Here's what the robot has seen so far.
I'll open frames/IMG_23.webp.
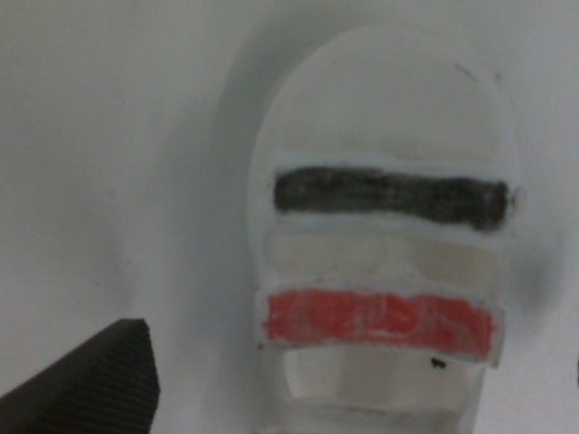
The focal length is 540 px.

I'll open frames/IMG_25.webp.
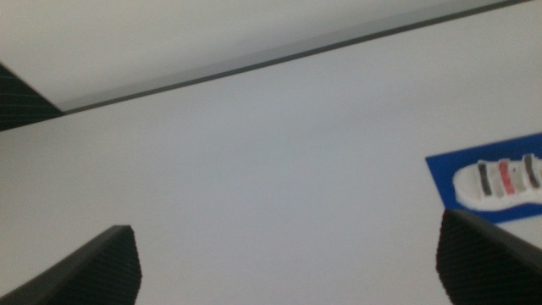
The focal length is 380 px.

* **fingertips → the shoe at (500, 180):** 429 mm.
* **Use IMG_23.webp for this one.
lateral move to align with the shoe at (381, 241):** 2 mm right.
